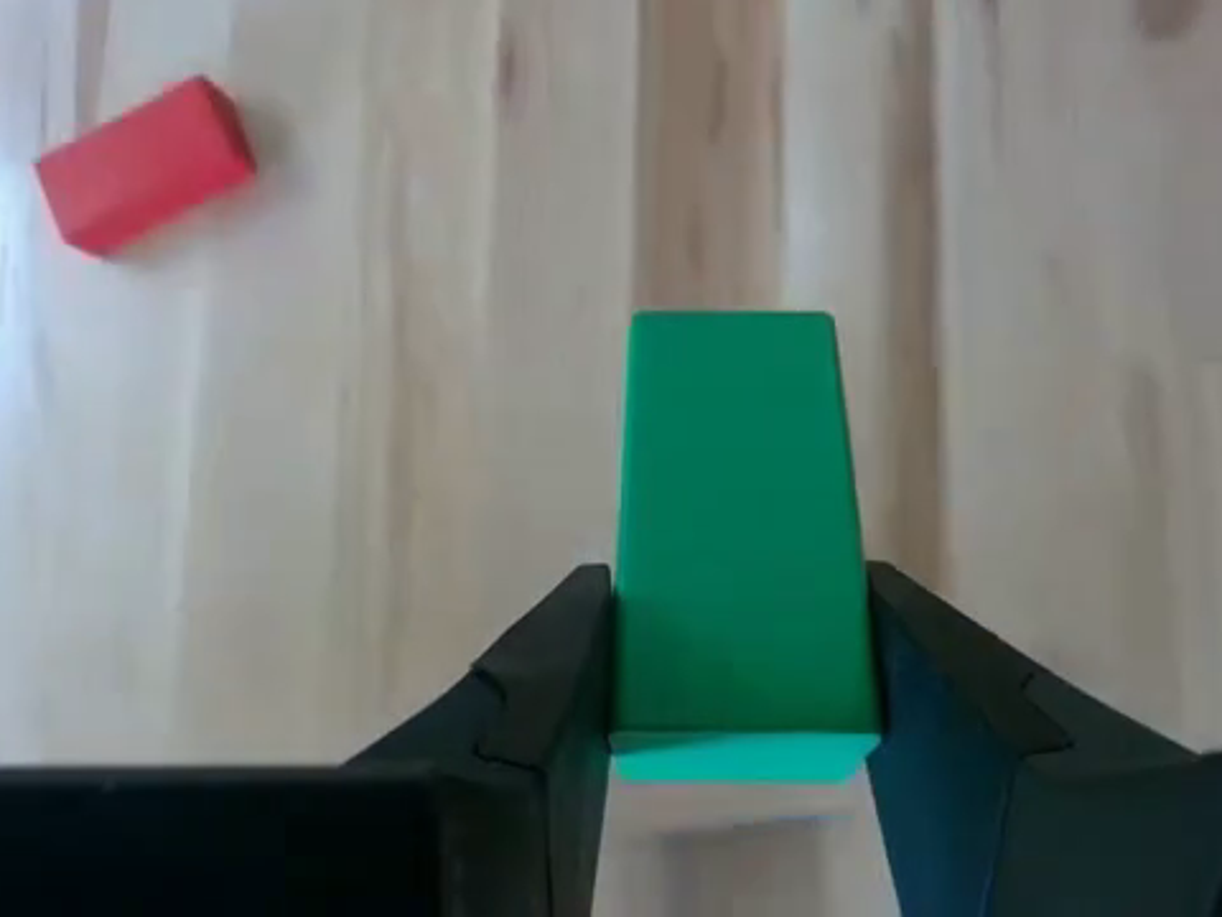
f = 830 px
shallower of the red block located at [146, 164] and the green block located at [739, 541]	the green block
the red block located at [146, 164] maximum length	0.065 m
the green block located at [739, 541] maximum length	0.063 m
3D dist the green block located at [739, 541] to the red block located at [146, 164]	0.244 m
